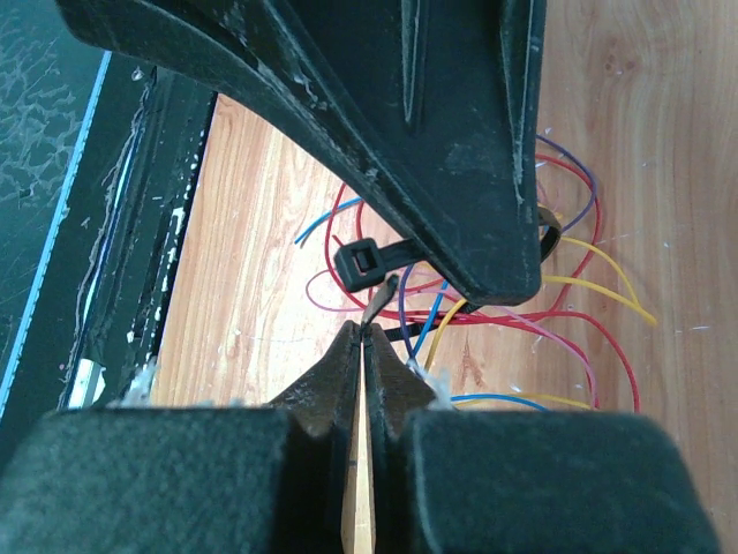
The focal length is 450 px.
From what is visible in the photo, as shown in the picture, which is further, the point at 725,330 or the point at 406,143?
the point at 725,330

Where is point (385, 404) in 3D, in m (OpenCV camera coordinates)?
(0.004, 0.023, 0.080)

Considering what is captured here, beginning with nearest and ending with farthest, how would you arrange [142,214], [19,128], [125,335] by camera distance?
[125,335], [142,214], [19,128]

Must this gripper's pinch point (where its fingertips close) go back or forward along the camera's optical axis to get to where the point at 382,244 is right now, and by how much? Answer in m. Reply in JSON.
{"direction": "forward", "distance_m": 0.123}

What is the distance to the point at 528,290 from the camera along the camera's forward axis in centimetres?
8.1

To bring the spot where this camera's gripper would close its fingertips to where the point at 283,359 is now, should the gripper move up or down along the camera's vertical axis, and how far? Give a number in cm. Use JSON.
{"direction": "down", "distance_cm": 3.2}

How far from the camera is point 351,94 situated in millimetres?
78

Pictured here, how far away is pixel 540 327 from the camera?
0.766 ft

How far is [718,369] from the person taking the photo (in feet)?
0.677

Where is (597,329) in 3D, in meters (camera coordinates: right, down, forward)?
(0.117, 0.028, 0.225)

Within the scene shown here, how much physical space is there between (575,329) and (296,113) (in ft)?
0.637

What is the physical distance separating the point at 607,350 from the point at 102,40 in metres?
0.236

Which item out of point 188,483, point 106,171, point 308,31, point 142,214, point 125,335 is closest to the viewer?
point 188,483

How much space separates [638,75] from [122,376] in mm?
375

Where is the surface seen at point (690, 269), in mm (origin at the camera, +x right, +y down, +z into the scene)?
(161, -2, 220)

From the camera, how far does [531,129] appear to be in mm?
87

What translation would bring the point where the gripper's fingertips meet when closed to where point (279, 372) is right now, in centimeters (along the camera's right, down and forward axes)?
(-4.6, 4.0, 12.2)

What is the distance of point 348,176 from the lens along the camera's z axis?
0.299 feet

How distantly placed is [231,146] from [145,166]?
78 millimetres

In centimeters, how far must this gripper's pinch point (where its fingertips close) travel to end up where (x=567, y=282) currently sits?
14.2

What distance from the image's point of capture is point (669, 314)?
0.218 meters

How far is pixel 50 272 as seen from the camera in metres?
0.351

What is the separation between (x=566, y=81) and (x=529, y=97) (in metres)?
0.212

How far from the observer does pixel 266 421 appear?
0.109 feet

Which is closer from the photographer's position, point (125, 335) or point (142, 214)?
point (125, 335)

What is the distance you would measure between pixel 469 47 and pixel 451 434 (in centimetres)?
8.1
